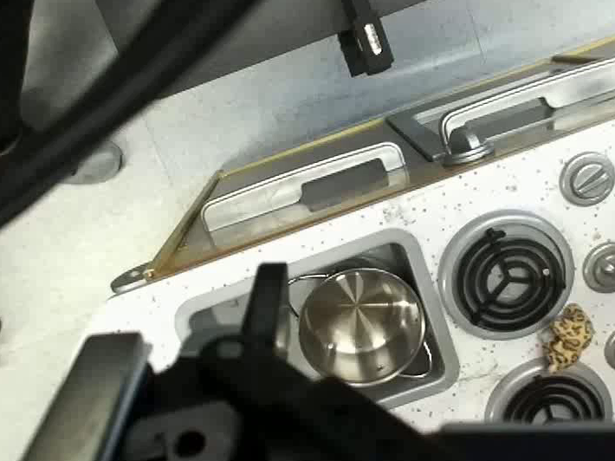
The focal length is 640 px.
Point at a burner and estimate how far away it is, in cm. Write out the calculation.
Position in the image: (507, 268)
Endpoints: (440, 276), (571, 276)
Size in pixels = 571 - 440 = 131 px
Real size ~ 13.1 cm
Depth = focal length * real size / size in pixels = 640 * 13.1 / 131 = 64.0 cm
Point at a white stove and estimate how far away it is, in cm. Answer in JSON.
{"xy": [538, 213], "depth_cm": 62.6}
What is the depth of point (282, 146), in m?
1.200
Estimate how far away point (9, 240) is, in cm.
122.6
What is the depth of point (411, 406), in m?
0.662
